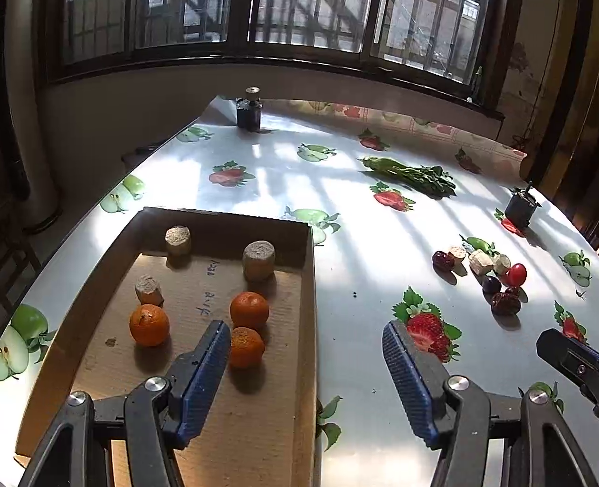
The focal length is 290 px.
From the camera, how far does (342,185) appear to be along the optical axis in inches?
18.50

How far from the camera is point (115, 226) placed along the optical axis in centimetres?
32.0

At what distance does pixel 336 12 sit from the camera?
3.476 ft

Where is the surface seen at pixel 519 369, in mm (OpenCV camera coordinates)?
(235, 135, 226)

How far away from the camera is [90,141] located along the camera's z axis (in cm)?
132.1

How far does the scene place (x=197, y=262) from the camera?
0.298 metres

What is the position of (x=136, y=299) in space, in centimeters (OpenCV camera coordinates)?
(-15.9, 5.4, 25.0)

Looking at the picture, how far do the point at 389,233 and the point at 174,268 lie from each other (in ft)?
0.891

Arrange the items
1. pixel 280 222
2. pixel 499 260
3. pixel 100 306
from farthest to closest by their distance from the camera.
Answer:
pixel 499 260 > pixel 280 222 > pixel 100 306

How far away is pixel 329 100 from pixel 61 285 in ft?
4.127

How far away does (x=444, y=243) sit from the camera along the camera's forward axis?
0.379 meters

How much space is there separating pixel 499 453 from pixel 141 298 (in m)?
0.351

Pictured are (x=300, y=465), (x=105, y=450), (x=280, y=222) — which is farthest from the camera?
(x=280, y=222)

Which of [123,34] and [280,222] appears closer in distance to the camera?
[280,222]

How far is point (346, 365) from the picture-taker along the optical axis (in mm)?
229

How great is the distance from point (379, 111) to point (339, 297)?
1.834 feet

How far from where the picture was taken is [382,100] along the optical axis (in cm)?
118.5

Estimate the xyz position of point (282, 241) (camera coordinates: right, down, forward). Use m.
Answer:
(-0.019, -0.002, 0.318)

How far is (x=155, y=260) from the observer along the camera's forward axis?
0.962 feet

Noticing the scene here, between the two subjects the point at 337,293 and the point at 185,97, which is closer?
the point at 337,293

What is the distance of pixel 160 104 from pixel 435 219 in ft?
4.506

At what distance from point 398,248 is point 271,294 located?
178 millimetres
